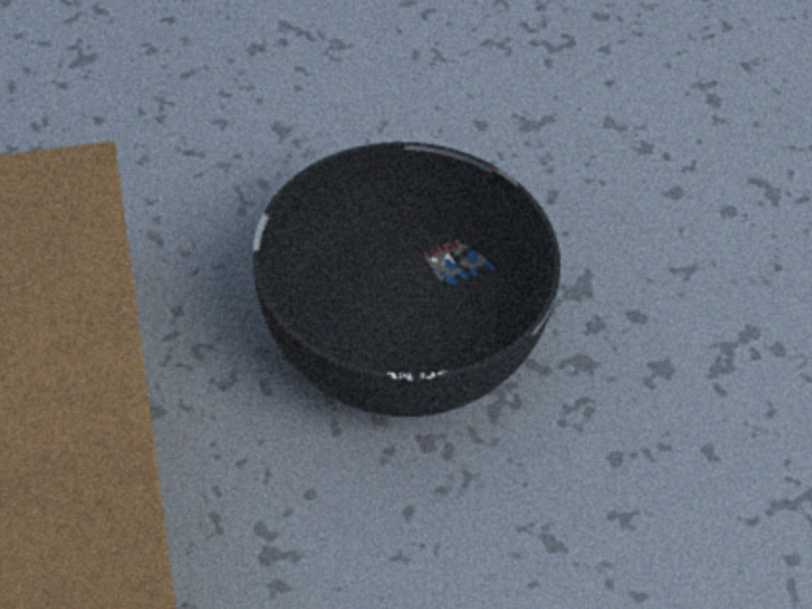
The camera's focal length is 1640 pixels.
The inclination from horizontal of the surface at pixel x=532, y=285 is 70 deg.
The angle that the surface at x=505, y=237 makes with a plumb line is 20 deg.
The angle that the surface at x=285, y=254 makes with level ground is 69 deg.
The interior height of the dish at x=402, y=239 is 2.5 cm.
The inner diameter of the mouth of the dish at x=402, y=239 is 7.3 cm.
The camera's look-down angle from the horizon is 52 deg.
